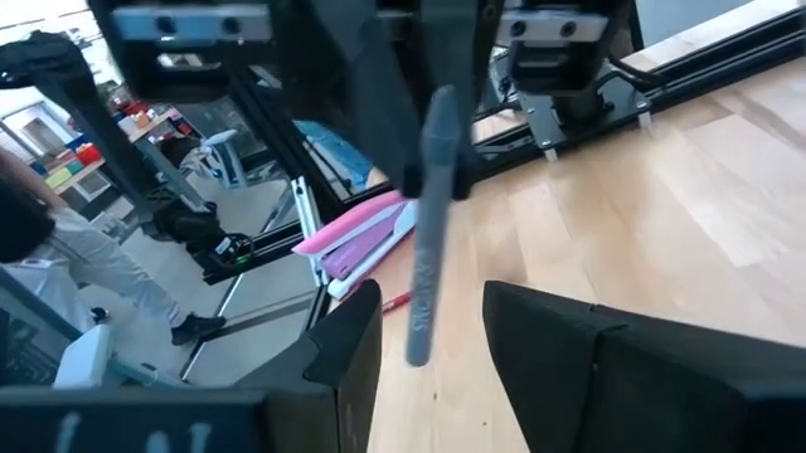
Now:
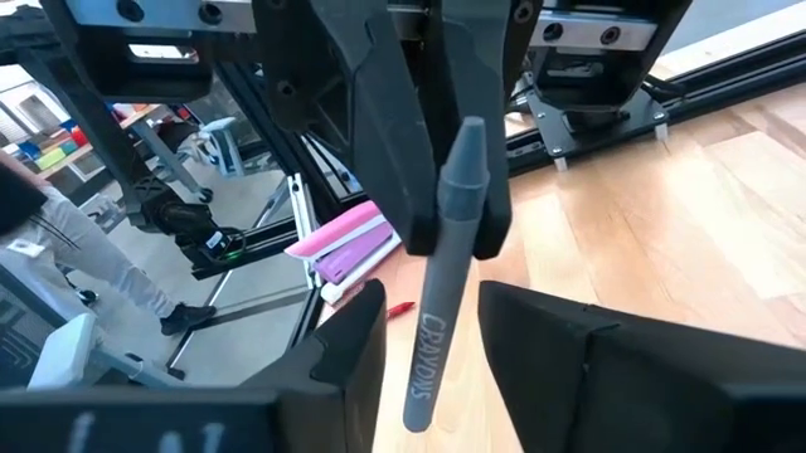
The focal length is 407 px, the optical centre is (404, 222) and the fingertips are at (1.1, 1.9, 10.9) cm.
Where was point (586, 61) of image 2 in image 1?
[552, 52]
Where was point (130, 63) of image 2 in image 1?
[159, 72]
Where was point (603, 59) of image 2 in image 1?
[567, 50]
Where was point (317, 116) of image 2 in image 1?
[325, 107]
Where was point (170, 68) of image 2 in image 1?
[193, 74]
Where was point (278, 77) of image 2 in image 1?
[290, 75]
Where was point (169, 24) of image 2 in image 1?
[196, 36]
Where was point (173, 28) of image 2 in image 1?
[200, 38]
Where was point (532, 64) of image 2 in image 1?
[504, 56]
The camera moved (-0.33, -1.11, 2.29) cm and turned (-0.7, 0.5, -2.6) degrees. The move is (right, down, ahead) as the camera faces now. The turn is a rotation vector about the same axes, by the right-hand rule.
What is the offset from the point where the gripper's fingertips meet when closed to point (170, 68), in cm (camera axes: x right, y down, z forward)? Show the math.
Match in image 1: (193, 74)
Lens distortion: small
Corrected for the turn = (193, 74) rotated by (0.7, -0.5, 2.6) degrees = (195, 58)
Parallax in x = 195 - 170 = 25 px
Pixels from centre = 195 - 404 = -209 px
Depth = (focal length × move right - pixels from centre × move ahead) / parallax = (407 × (-0.33) - (-209) × 2.29) / 25 = (-134.31 - (-478.61)) / 25 = 344.3 / 25 = 13.8 cm
Right of the camera = (x - centre x) × depth / focal length = (170 - 404) × 13.8 / 407 = -7.9 cm
Down from the camera = (y - centre y) × depth / focal length = (68 - 222) × 13.8 / 407 = -5.2 cm
From the fingertips = (right, down, depth) - fingertips = (-7.9, -5.2, 13.8) - (1.1, 1.9, 10.9) = (-9.0, -7.1, 2.9) cm
Between the fingers? no
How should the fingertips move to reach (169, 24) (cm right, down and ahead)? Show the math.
Match in image 1: (196, 36)
Lens distortion: small
Corrected for the turn = (196, 36) rotated by (0.7, -0.5, 2.6) degrees = (199, 20)
Parallax in x = 199 - 169 = 30 px
Pixels from centre = 199 - 404 = -205 px
Depth = (focal length × move right - pixels from centre × move ahead) / parallax = (407 × (-0.33) - (-205) × 2.29) / 30 = (-134.31 - (-469.45)) / 30 = 335.14 / 30 = 11.2 cm
Right of the camera = (x - centre x) × depth / focal length = (169 - 404) × 11.2 / 407 = -6.5 cm
Down from the camera = (y - centre y) × depth / focal length = (24 - 222) × 11.2 / 407 = -5.4 cm
From the fingertips = (right, down, depth) - fingertips = (-6.5, -5.4, 11.2) - (1.1, 1.9, 10.9) = (-7.6, -7.3, 0.3) cm
Between the fingers? no
